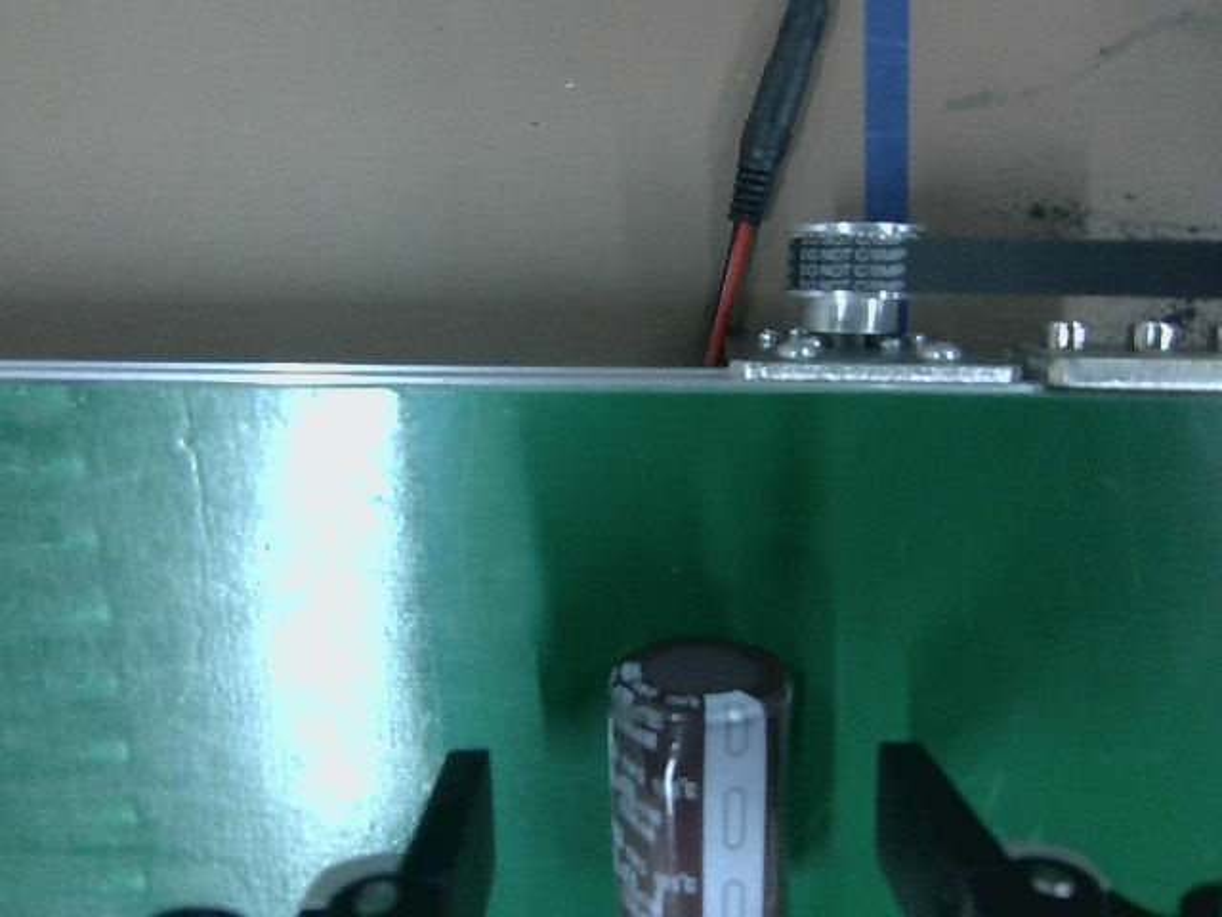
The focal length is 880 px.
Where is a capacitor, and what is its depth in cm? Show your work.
Location: (697, 721)
Opposite edges: (611, 779), (781, 779)
Span in pixels = 781 - 611 = 170 px
Actual span ≈ 2.9 cm
Depth = focal length × actual span / span in pixels = 880 × 2.9 / 170 = 15.0 cm
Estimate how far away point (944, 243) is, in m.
0.163
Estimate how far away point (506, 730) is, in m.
0.171
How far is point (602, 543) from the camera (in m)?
0.162
